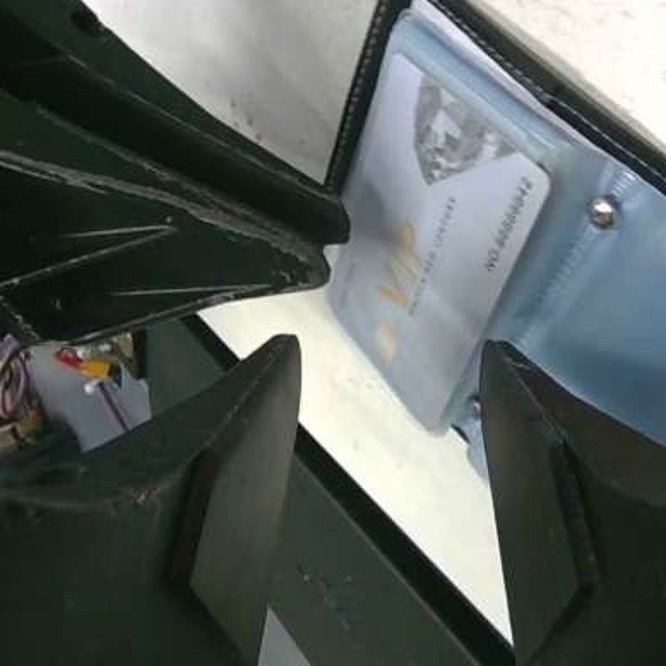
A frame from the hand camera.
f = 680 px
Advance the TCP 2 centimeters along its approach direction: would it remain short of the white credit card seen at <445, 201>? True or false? True.
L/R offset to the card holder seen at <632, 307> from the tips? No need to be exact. About 5 centimeters to the right, I think.
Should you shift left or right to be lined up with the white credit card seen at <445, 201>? Right for the white credit card seen at <445, 201>.
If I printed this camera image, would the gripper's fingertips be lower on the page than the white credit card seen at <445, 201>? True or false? True.
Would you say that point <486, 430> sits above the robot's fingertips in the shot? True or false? False.
